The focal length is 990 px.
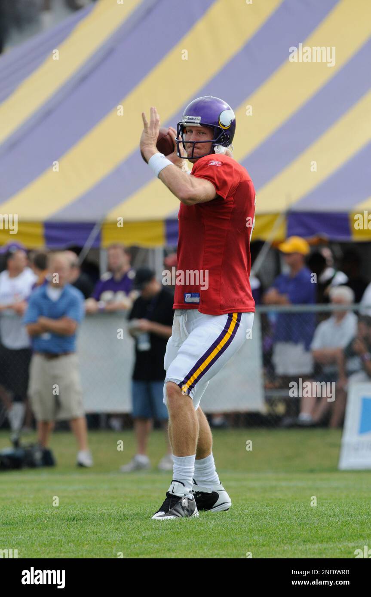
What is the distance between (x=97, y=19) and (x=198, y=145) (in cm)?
1018

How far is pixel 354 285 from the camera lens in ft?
49.4

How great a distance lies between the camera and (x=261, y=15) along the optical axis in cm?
1473

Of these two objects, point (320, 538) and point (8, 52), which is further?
point (8, 52)

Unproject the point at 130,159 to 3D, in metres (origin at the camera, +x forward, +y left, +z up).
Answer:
(13.94, 0.78, 1.95)

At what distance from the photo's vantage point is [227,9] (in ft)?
48.8

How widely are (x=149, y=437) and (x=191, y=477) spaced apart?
843cm

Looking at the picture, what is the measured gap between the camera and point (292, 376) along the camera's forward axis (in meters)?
12.3

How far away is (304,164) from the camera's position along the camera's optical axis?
13.4m

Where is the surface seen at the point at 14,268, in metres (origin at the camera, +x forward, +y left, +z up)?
(14.12, 2.44, 0.43)

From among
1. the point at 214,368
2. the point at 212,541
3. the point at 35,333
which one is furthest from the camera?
the point at 35,333

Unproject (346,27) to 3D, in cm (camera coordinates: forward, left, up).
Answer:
(1431, -232, 392)

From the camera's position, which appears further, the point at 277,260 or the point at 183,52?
the point at 277,260

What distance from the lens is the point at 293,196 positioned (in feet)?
42.0

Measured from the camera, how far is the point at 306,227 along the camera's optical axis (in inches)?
496

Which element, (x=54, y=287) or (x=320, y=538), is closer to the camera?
(x=320, y=538)

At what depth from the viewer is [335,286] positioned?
1387 centimetres

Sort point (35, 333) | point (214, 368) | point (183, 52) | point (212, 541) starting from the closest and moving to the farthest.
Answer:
point (212, 541), point (214, 368), point (35, 333), point (183, 52)

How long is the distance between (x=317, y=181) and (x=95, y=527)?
27.3 ft

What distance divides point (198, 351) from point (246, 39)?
31.9 ft

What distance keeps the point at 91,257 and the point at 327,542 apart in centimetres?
1350

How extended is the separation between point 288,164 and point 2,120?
14.3 ft

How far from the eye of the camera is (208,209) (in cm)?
596
